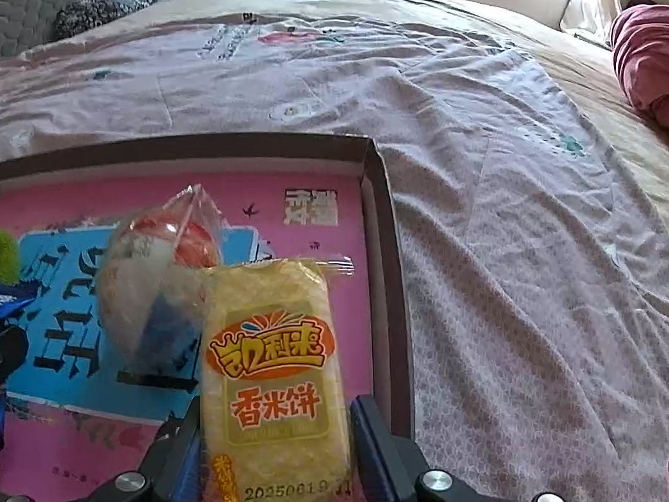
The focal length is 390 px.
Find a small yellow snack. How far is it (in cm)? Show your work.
Location: (272, 405)
Edge pixels: (201, 399), (340, 379)
Size in pixels = sqrt((340 - 201)^2 + (399 - 379)^2) = 140 px
Actual size: about 3.7 cm
Depth = focal length * actual size / size in pixels = 390 * 3.7 / 140 = 10.3 cm
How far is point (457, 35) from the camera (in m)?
0.466
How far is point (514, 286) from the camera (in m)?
0.179
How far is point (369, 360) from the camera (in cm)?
15.7
